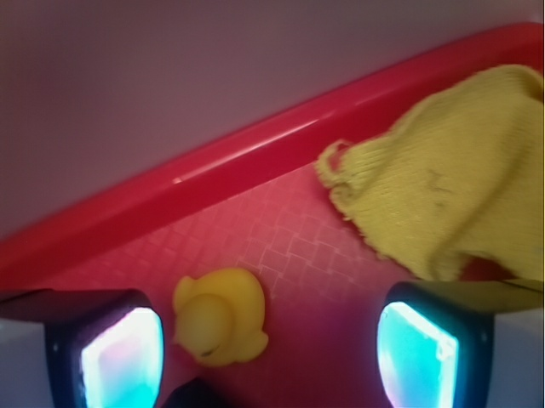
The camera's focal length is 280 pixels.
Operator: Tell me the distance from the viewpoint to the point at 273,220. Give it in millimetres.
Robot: 121
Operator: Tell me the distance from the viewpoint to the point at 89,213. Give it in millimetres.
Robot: 123
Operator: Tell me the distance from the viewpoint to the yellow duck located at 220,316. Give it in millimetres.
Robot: 98
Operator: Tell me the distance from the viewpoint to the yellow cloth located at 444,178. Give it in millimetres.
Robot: 108
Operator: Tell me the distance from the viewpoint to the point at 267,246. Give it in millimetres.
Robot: 118
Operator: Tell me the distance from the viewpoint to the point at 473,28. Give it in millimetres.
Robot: 114
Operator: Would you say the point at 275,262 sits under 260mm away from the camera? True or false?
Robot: true
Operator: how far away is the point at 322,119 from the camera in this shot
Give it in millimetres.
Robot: 116
